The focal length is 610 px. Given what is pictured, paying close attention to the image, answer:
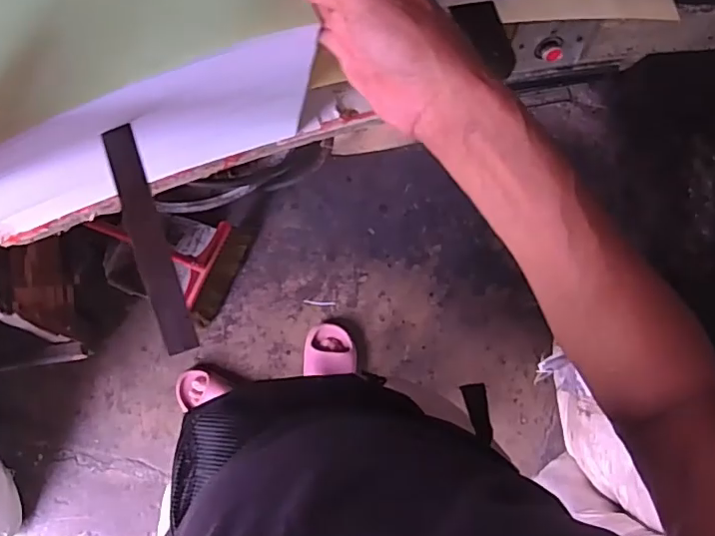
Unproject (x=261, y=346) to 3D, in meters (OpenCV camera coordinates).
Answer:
(-0.232, 0.190, 1.465)

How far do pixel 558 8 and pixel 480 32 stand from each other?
0.122 m

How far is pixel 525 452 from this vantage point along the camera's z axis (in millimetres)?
1595

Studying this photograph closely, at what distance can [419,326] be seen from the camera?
5.072ft

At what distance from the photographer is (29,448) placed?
1367 mm

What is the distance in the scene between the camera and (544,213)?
309 mm

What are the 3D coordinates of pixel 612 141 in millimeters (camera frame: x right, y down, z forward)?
(803, -428, 1804)

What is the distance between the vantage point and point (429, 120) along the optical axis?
30.5cm

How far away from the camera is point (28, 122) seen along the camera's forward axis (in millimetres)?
326

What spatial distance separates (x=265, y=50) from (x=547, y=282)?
8.43 inches

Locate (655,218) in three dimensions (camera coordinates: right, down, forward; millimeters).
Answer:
(951, -200, 1804)

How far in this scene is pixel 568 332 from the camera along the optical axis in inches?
13.56

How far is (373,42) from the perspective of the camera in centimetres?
28.2

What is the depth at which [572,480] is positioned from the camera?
142.9 cm

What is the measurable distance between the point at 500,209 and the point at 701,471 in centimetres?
17.8
